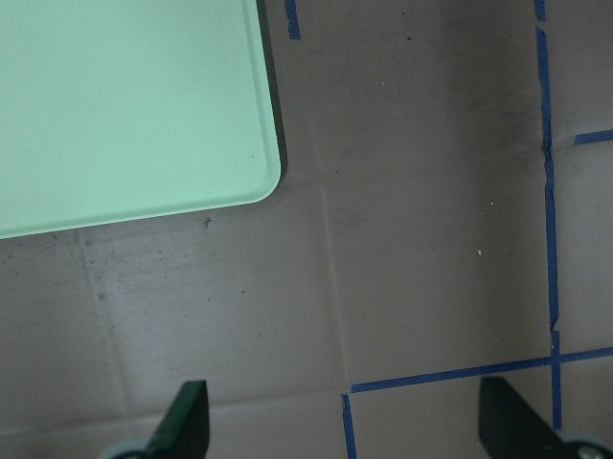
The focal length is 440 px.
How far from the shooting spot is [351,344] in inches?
19.12

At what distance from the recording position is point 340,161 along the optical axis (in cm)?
44.8

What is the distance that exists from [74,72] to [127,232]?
0.163m

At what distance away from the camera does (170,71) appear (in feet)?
1.401

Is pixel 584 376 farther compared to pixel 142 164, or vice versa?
pixel 584 376

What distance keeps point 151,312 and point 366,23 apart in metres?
0.366

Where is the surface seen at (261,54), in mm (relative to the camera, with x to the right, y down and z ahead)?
(-49, -165, 424)

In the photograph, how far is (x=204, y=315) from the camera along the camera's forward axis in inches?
18.68

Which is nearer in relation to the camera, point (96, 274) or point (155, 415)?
point (96, 274)

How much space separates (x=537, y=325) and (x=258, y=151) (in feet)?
1.174

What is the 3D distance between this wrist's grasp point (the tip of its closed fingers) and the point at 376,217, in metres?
0.314

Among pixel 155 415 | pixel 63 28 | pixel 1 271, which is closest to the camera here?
pixel 63 28

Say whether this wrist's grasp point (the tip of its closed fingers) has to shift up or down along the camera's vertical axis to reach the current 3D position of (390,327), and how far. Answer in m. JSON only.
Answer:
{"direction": "down", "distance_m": 0.051}

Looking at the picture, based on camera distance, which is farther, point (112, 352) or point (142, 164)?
point (112, 352)

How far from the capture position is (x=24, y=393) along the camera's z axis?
485 millimetres

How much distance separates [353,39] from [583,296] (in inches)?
14.51

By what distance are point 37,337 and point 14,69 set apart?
275mm

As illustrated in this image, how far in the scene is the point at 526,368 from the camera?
1.632ft

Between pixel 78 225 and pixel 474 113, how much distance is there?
0.416 m

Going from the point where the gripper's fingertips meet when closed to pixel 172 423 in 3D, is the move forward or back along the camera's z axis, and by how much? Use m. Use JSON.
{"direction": "back", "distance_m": 0.042}

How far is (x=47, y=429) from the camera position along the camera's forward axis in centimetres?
49.4

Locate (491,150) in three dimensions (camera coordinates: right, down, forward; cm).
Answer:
(18.3, -7.7, 45.1)

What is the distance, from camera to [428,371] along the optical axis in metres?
0.494

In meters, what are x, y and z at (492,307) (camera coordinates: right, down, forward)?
(0.197, 0.089, 0.482)

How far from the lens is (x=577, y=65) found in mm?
437

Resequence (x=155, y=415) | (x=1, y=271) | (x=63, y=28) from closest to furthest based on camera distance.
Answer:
(x=63, y=28)
(x=1, y=271)
(x=155, y=415)

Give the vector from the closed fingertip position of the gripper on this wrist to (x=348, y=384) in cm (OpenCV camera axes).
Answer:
(2.9, 11.7, 33.5)
